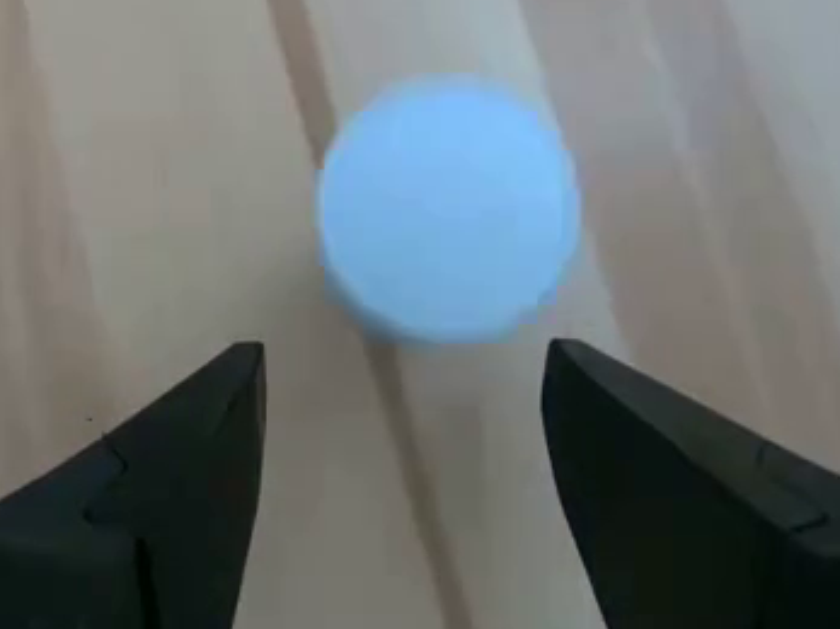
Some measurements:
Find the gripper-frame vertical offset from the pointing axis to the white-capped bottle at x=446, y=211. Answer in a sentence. In the eye-in-hand camera, the up/down gap between the gripper's aim and the white-capped bottle at x=446, y=211 is 3.1 cm up.
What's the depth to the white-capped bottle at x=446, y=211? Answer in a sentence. From where the picture was taken, the white-capped bottle at x=446, y=211 is about 7.8 cm away.
